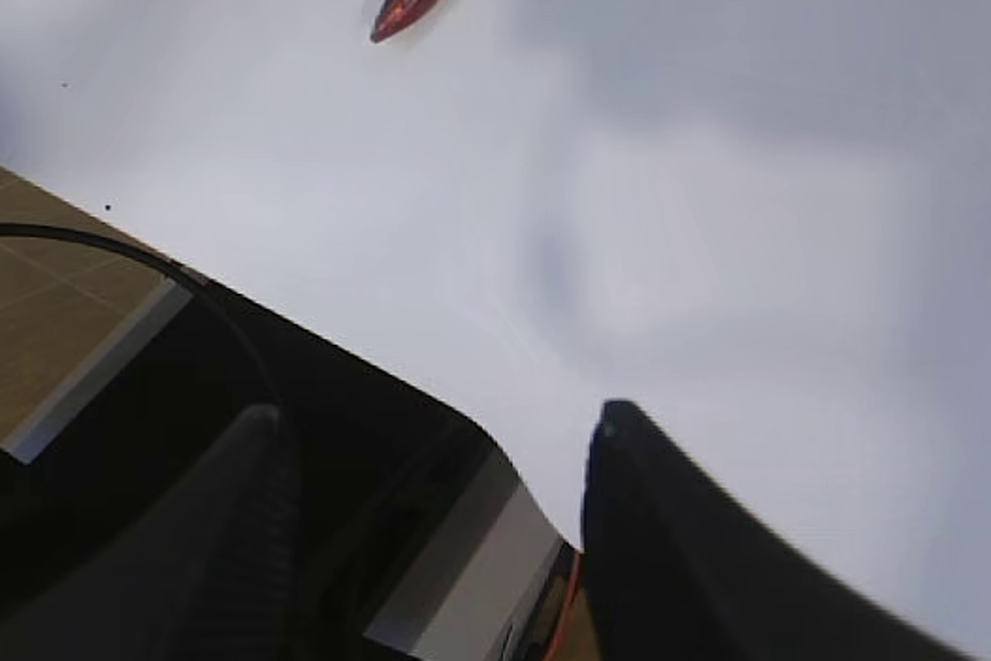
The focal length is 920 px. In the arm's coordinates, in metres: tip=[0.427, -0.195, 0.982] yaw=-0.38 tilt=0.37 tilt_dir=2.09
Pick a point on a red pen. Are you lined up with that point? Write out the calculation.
Red pen: pixel (406, 2)
Going straight down, the gripper lands at: (590, 202)
Gap right in the image ≈ -0.061 m
Gap up in the image ≈ 0.063 m
Image right, in the arm's axes = (cos(yaw), sin(yaw)) = (cos(-0.38), sin(-0.38)) = (0.929, -0.371)
Image up, in the arm's axes = (-sin(yaw), cos(yaw)) = (0.371, 0.929)
Move = gap right × image right + gap up × image up = -0.061 × (0.929, -0.371) + 0.063 × (0.371, 0.929) = (-0.033, 0.081) m
New position = tip + move = (0.427, -0.195) + (-0.033, 0.081) = (0.394, -0.114) m
Length of the move = √((-0.033)² + 0.081²) = 0.087 m
Lined up (within 0.02 m)? 0.087 ≥ 0.02, so no
